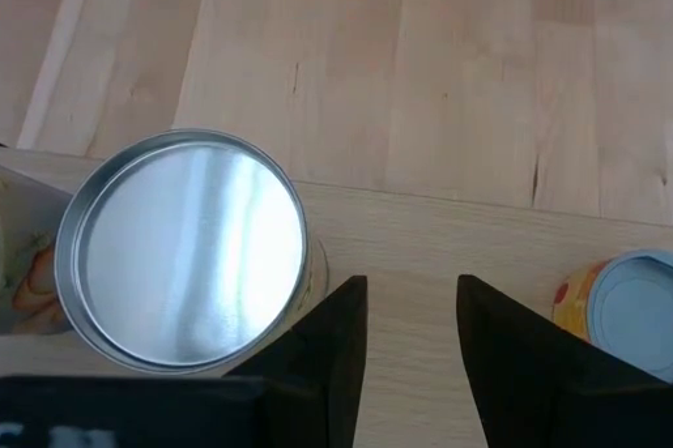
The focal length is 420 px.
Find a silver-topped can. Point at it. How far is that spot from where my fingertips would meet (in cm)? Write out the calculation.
Where the fingertips would meet: pixel (410, 291), depth ~ 11.0 cm
Silver-topped can: pixel (184, 265), depth ~ 11.5 cm
Ahead = object depth - fingertip depth = 11.5 - 11.0 = 0.5 cm
Right of the fingertips ~ -6.1 cm
Down from the fingertips ~ -0.6 cm
Straight-line distance = sqrt(ahead**2 + right**2 + down**2) = sqrt(0.5**2 + (-6.1)**2 + (-0.6)**2) = 6.1 cm
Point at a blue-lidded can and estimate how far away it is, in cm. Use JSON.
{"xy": [650, 310], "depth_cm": 19.0}
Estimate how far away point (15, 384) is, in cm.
3.5
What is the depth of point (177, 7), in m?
0.294
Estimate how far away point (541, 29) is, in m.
0.303
